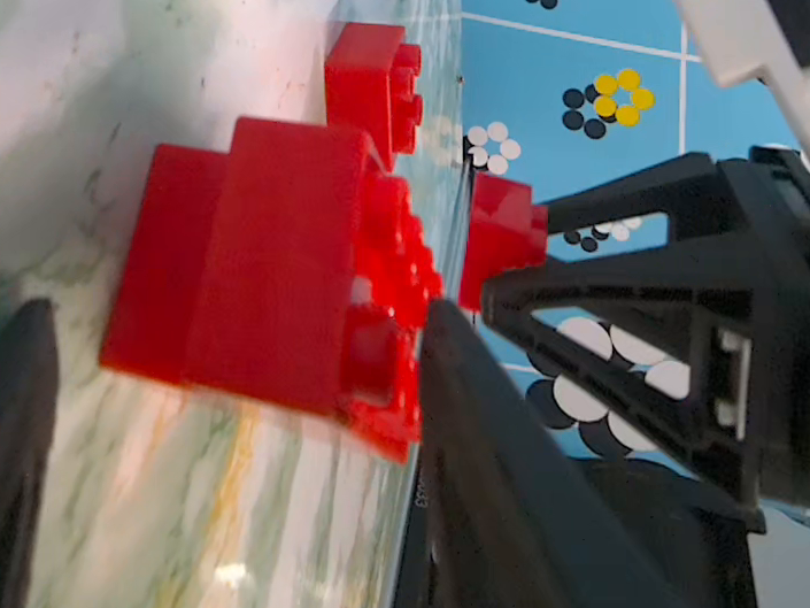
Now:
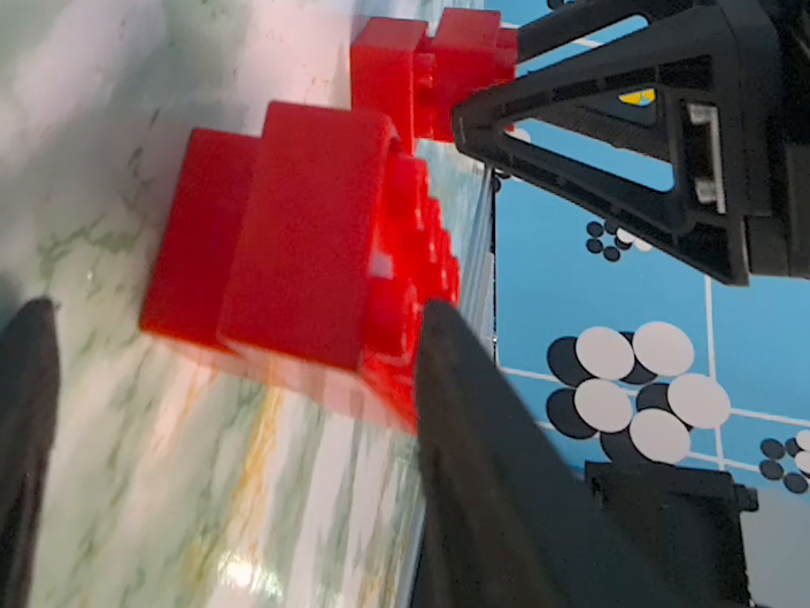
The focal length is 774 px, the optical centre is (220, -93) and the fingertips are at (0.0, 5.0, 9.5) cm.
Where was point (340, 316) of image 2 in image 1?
[319, 354]
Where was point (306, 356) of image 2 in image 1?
[281, 400]
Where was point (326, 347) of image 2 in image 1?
[305, 390]
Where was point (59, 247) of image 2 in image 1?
[5, 286]
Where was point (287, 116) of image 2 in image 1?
[258, 133]
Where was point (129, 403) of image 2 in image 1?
[88, 447]
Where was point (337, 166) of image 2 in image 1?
[313, 187]
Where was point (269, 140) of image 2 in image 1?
[238, 160]
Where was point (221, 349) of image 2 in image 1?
[188, 388]
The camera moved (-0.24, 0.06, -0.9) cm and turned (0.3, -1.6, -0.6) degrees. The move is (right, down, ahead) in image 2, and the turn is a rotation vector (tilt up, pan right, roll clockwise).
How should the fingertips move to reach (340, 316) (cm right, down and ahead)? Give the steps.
Match in image 1: (319, 354)
Lens distortion: small
Without the rotation = (319, 354) rotated by (-0.3, 1.6, 0.6) degrees = (337, 362)
Parallax in y = 362 − 316 = 46 px
Pixels from centre = 362 − (-93) = 455 px
Depth = (focal length × move down − pixels from centre × move ahead) ÷ parallax = (774 × 0.06 − 455 × (-0.9)) ÷ 46 = (46.44 − (-409.5)) ÷ 46 = 455.94 ÷ 46 = 9.9 cm
Right of the camera ≈ 1.5 cm
Down from the camera ≈ 4.9 cm
From the fingertips = (right, down, depth) − fingertips = (1.5, 4.9, 9.9) − (0.0, 5.0, 9.5) = (1.5, -0.1, 0.4) cm
Would closing now pinch that exact spot? yes
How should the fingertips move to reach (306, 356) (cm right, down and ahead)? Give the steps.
Match in image 1: (281, 400)
Lens distortion: small
Without the rotation = (281, 400) rotated by (-0.3, 1.6, 0.6) degrees = (298, 408)
Parallax in y = 408 − 356 = 52 px
Pixels from centre = 408 − (-93) = 501 px
Depth = (focal length × move down − pixels from centre × move ahead) ÷ parallax = (774 × 0.06 − 501 × (-0.9)) ÷ 52 = (46.44 − (-450.9)) ÷ 52 = 497.34 ÷ 52 = 9.6 cm
Right of the camera ≈ 1.0 cm
Down from the camera ≈ 5.2 cm
From the fingertips = (right, down, depth) − fingertips = (1.0, 5.2, 9.6) − (0.0, 5.0, 9.5) = (1.0, 0.2, 0.1) cm
Would closing now pinch that exact spot? yes
